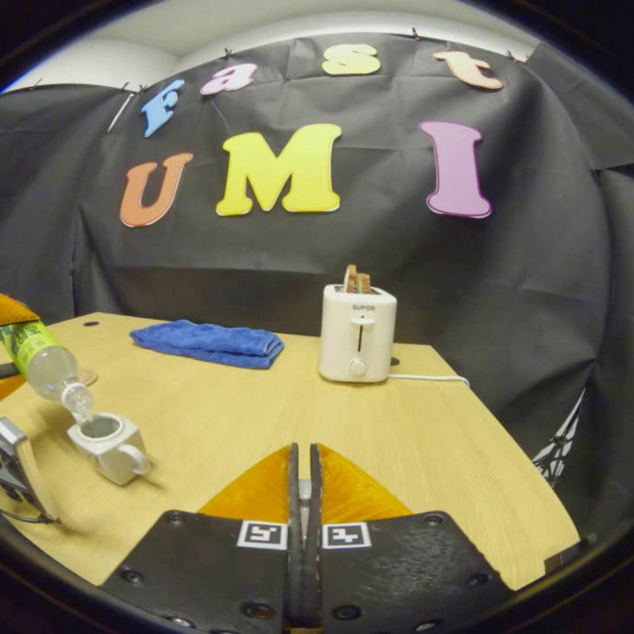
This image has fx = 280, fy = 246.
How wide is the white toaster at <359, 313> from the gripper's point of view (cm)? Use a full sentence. The real-world width of the white toaster at <359, 313> is close to 12.4 cm.
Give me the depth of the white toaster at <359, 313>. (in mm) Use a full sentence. The depth of the white toaster at <359, 313> is 450 mm.
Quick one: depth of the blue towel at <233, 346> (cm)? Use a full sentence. The depth of the blue towel at <233, 346> is 57.1 cm.
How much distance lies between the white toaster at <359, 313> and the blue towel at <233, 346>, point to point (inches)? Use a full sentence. The white toaster at <359, 313> and the blue towel at <233, 346> sit about 11.0 in from each other.
